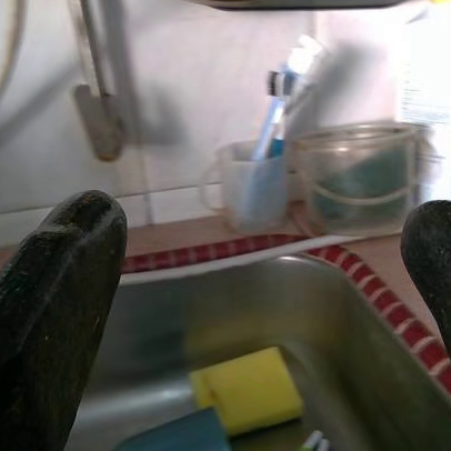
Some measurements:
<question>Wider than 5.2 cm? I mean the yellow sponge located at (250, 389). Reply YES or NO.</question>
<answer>YES</answer>
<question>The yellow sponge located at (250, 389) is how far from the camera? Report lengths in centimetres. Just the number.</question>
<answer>41.8</answer>
